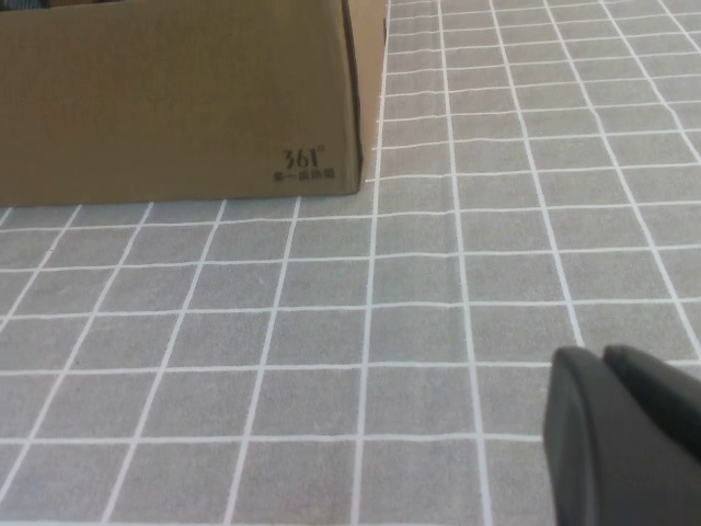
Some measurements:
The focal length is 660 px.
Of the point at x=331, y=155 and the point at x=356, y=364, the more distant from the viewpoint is the point at x=331, y=155.
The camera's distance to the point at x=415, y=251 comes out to 357 millimeters.
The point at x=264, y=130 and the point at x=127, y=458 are 195 millimeters apart.
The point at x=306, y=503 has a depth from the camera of 249 millimeters.
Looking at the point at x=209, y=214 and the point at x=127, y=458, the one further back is the point at x=209, y=214.
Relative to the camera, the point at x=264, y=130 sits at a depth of 379 millimeters.
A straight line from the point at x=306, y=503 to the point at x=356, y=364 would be 70 millimeters long.
